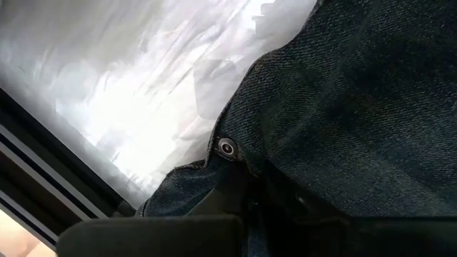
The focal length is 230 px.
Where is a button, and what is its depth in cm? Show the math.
Position in the image: (226, 145)
Endpoints: (220, 139), (236, 155)
Size in the image = √((236 − 220)² + (155 − 139)²) = 23 px
Actual size ≈ 1.0 cm
Distance = focal length × actual size ÷ size in the image = 230 × 1.0 ÷ 23 = 10.0 cm
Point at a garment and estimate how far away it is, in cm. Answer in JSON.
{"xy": [338, 115], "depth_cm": 10.4}
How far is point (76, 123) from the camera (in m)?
0.15
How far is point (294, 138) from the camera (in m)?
0.11
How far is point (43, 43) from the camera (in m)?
0.13
